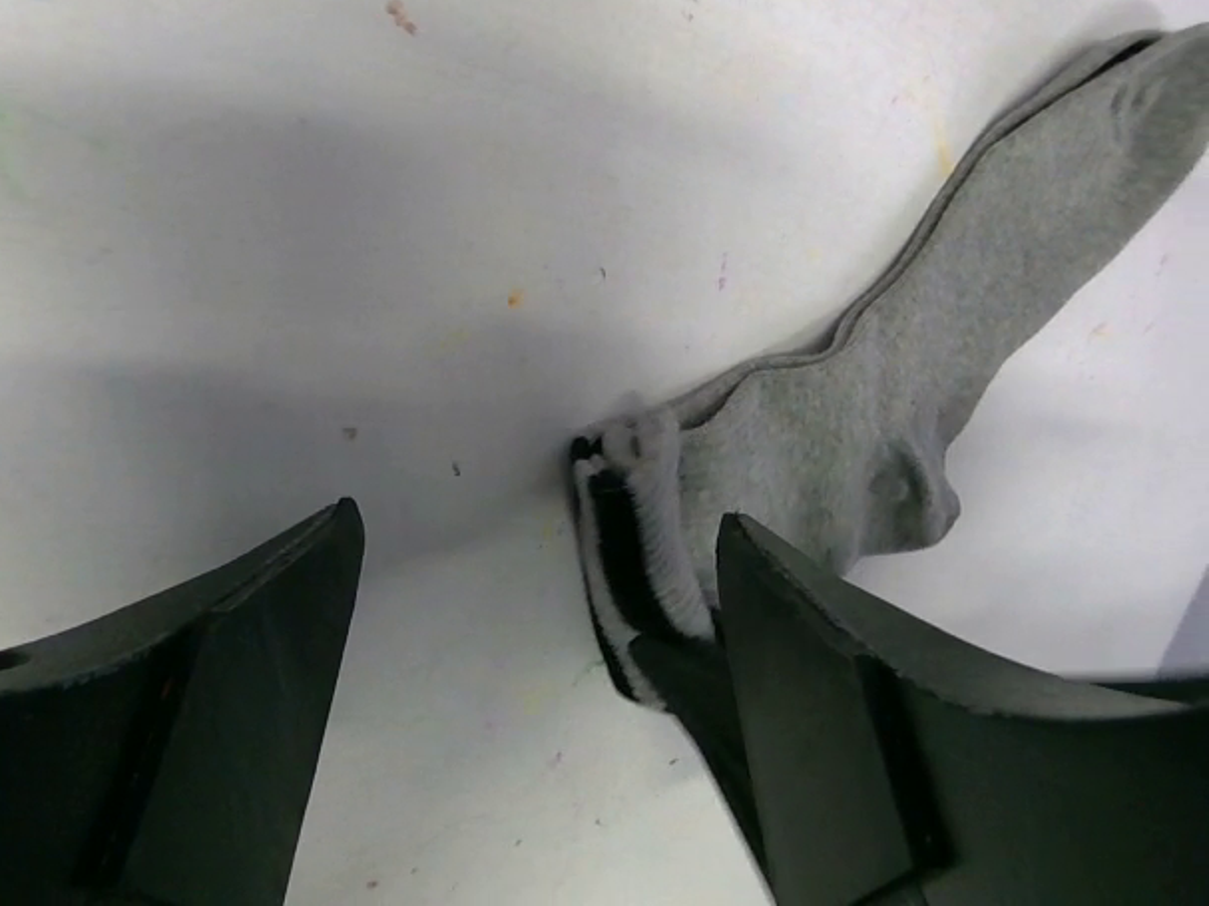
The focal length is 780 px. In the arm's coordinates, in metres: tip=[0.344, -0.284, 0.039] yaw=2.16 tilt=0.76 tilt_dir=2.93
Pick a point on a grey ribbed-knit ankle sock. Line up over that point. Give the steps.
Grey ribbed-knit ankle sock: at (821, 443)
Going straight down, the gripper lands at: (467, 471)
Error right in the picture ≈ 0.113 m
Error up in the picture ≈ -0.015 m (as if seen from straight overhead; perspective puts the point's pixel above the landing spot)
Picture right, in the arm's axes = (cos(yaw), sin(yaw)) = (cos(2.16), sin(2.16)) = (-0.556, 0.831)
Picture up, in the arm's axes = (-sin(yaw), cos(yaw)) = (-0.831, -0.556)
Move = error right * picture right + error up * picture up = 0.113 * (-0.556, 0.831) + (-0.015) * (-0.831, -0.556) = (-0.050, 0.102) m
New position = tip + move = (0.344, -0.284) + (-0.050, 0.102) = (0.294, -0.182) m
Distance to move = sqrt((-0.050)^2 + 0.102^2) = 0.114 m
Lined up before the move (within 0.02 m)? 0.114 >= 0.02, so no
